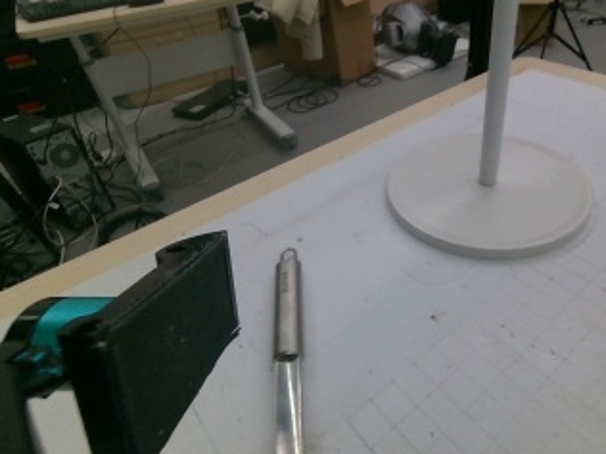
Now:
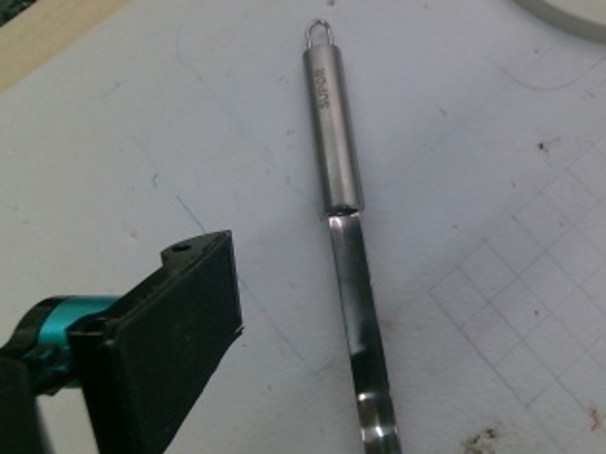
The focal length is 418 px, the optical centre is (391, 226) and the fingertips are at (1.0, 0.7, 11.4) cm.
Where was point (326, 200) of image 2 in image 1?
[276, 349]
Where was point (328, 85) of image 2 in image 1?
[289, 280]
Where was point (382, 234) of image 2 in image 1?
[315, 379]
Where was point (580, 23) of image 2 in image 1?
[454, 247]
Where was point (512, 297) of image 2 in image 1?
[413, 422]
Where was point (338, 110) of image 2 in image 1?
[294, 294]
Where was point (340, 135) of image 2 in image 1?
[293, 308]
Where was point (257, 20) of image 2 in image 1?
[250, 248]
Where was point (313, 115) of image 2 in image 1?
[276, 298]
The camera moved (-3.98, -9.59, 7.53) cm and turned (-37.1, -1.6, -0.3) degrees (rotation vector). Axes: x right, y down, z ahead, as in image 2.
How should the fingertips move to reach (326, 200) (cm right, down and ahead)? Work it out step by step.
Same point in image 1: (276, 349)
Lens distortion: small
With the camera's turn undone = (276, 349) rotated by (37.1, 1.6, 0.3) degrees = (286, 68)
Shift in y = 68 - 200 = -132 px
Pixels from centre = 68 - 226 = -158 px
Depth = (focal length · move down - pixels from centre · move ahead) / shift = (418 · (-9.59) - (-158) · 7.53) / (-132) = (-4008.62 - (-1189.74)) / (-132) = -2818.88 / (-132) = 21.4 cm
Right of the camera = (x - centre x) · depth / focal length = (326 - 391) · 21.4 / 418 = -3.3 cm
Down from the camera = (y - centre y) · depth / focal length = (200 - 226) · 21.4 / 418 = -1.3 cm
From the fingertips = (right, down, depth) - fingertips = (-3.3, -1.3, 21.4) - (1.0, 0.7, 11.4) = (-4.3, -2.0, 10.0) cm
Between the fingers? no
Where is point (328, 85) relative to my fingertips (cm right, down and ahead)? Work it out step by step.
Same point in image 1: (289, 280)
Lens distortion: small
With the camera's turn undone = (289, 280) rotated by (37.1, 1.6, 0.3) degrees = (289, -13)
Shift in y = -13 - 85 = -98 px
Pixels from centre = -13 - 226 = -239 px
Depth = (focal length · move down - pixels from centre · move ahead) / shift = (418 · (-9.59) - (-239) · 7.53) / (-98) = (-4008.62 - (-1799.67)) / (-98) = -2208.95 / (-98) = 22.5 cm
Right of the camera = (x - centre x) · depth / focal length = (328 - 391) · 22.5 / 418 = -3.4 cm
Down from the camera = (y - centre y) · depth / focal length = (85 - 226) · 22.5 / 418 = -7.6 cm
From the fingertips = (right, down, depth) - fingertips = (-3.4, -7.6, 22.5) - (1.0, 0.7, 11.4) = (-4.4, -8.3, 11.1) cm
Between the fingers? no
